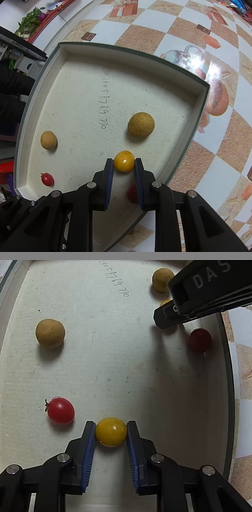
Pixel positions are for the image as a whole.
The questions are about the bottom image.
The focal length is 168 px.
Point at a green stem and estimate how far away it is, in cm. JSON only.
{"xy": [47, 405], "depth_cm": 11.6}
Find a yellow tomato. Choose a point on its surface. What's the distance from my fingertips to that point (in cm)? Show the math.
Where the fingertips would meet: at (111, 426), depth ≈ 13.1 cm
Yellow tomato: at (111, 435), depth ≈ 10.6 cm
Forward = object depth − fingertip depth = 10.6 − 13.1 = -2.5 cm
Right of the fingertips ≈ 0.0 cm
Down from the fingertips ≈ 0.0 cm
Straight-line distance = √(forward² + right² + down²) = √((-2.5)² + 0.0² + 0.0²) = 2.5 cm
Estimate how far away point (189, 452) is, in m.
0.129
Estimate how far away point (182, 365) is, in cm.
14.1
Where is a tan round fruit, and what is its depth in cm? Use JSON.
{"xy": [50, 333], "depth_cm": 11.7}
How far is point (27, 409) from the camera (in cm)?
12.7
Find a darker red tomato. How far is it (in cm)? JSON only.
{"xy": [200, 339], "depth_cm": 12.9}
